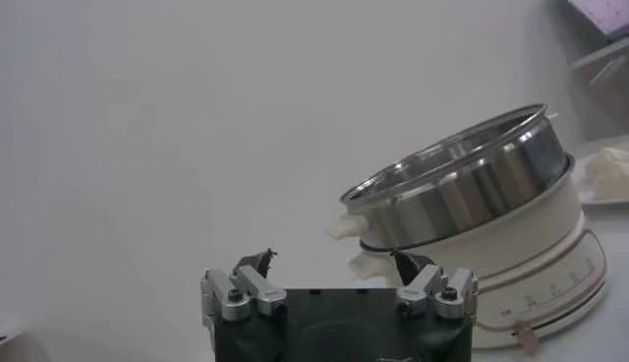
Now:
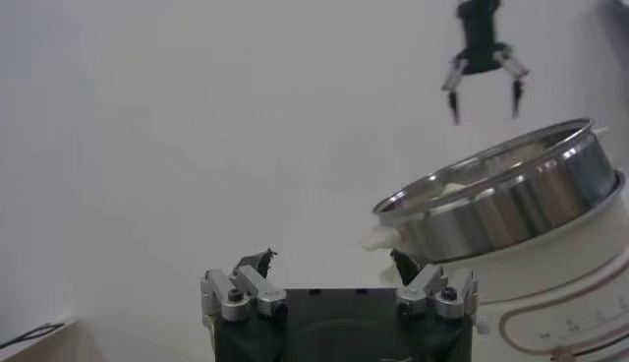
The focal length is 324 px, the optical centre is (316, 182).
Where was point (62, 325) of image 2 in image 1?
[5, 337]
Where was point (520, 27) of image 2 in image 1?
[477, 18]
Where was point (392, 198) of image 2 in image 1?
[359, 187]
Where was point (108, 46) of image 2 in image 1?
[49, 30]
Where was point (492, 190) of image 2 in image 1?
[456, 174]
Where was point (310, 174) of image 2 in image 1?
[276, 166]
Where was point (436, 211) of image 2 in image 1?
[403, 196]
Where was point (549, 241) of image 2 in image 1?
[509, 222]
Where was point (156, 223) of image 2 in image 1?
[113, 222]
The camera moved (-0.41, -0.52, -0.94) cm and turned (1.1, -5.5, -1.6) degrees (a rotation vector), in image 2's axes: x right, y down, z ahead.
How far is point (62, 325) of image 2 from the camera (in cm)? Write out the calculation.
In image 1: (5, 337)
Lens distortion: small
Without the rotation = (5, 337) rotated by (-1.1, 5.5, 1.6) degrees = (54, 324)
Disparity in x = 54 − 62 = -8 px, too small to triangulate
Depth by eye ≈ 63.0 cm
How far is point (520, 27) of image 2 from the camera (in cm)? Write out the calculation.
In image 1: (477, 18)
Lens distortion: small
Without the rotation = (477, 18) rotated by (-1.1, 5.5, 1.6) degrees = (521, 22)
Disparity in y = 22 − 27 = -5 px, too small to triangulate
Depth by eye ≈ 86.8 cm
